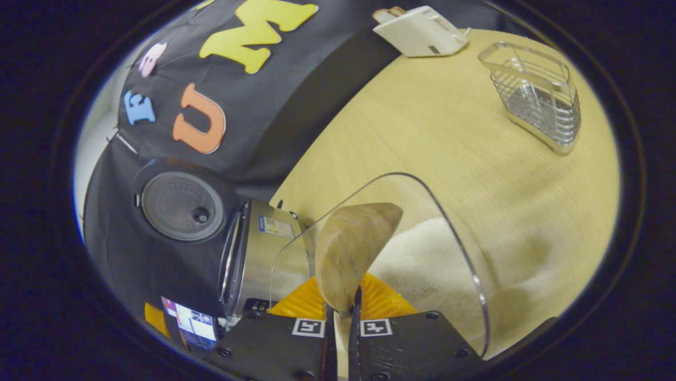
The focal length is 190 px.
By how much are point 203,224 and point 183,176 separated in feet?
0.488

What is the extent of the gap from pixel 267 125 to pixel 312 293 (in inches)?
27.01

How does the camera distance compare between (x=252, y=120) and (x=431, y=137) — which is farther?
(x=252, y=120)

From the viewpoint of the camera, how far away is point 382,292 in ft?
0.319

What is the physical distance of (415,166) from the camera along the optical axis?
11.40 inches

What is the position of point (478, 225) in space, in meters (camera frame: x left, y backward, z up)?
(-0.164, -0.173, -0.043)

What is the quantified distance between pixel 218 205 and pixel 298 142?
1.553 feet

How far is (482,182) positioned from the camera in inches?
7.47

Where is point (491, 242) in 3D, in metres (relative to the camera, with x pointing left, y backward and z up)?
(-0.171, -0.151, -0.062)

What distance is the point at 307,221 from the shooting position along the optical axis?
480 millimetres

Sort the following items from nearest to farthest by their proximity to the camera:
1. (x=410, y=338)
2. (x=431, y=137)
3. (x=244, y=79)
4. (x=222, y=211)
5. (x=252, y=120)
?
(x=410, y=338), (x=431, y=137), (x=222, y=211), (x=244, y=79), (x=252, y=120)

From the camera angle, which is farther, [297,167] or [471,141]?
[297,167]

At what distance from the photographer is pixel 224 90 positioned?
0.502 m

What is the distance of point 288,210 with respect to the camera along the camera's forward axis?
61.2 cm

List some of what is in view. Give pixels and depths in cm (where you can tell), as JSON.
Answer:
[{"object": "wooden spoon", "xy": [351, 249]}, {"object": "toaster", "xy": [419, 32]}, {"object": "wooden table", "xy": [434, 130], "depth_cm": 28.6}, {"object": "clear rice container", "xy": [428, 255]}, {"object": "wire chopstick holder", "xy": [540, 100]}]

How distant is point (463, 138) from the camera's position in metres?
0.233

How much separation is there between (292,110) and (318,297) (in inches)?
26.11

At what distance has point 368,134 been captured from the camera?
17.23 inches
